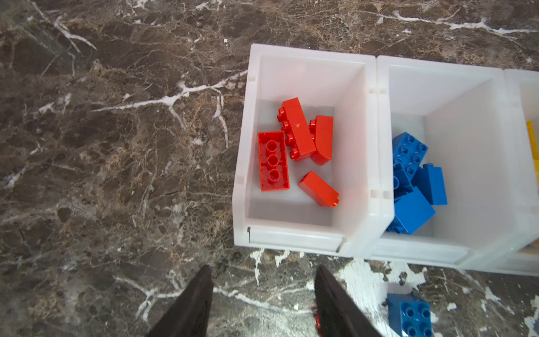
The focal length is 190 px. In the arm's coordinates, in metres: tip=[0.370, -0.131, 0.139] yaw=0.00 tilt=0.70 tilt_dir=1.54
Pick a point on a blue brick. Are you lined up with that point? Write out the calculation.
Blue brick: at (408, 310)
Going straight down, the gripper lands at: (258, 246)
Offset right in the picture ~ 0.155 m
Offset up in the picture ~ -0.062 m
Picture right, in the arm's axes = (cos(yaw), sin(yaw)) = (cos(0.00), sin(0.00)) = (1.000, 0.000)
Picture up, in the arm's axes = (-sin(yaw), cos(yaw)) = (0.000, 1.000)
Move = offset right * picture right + offset up * picture up = 0.155 * (1.000, 0.000) + (-0.062) * (0.000, 1.000) = (0.155, -0.062) m
Target = tip + move = (0.370, -0.131) + (0.155, -0.062) = (0.525, -0.193) m
Distance to move = sqrt(0.155**2 + (-0.062)**2) = 0.167 m
Lined up (within 0.02 m)? 0.167 >= 0.02, so no
